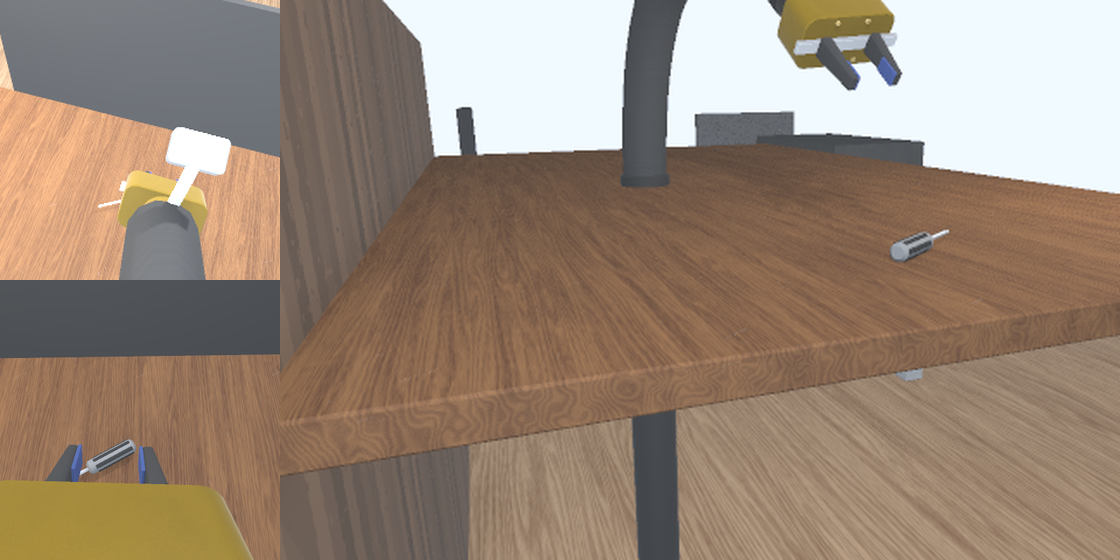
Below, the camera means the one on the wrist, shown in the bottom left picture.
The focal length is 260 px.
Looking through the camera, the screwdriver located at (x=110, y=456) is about 325 millimetres away.
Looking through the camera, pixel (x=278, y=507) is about 316 millimetres away.
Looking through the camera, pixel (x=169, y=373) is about 403 millimetres away.
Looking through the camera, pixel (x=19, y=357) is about 910 millimetres away.
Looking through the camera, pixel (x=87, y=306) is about 721 millimetres away.
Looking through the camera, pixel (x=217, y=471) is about 336 millimetres away.
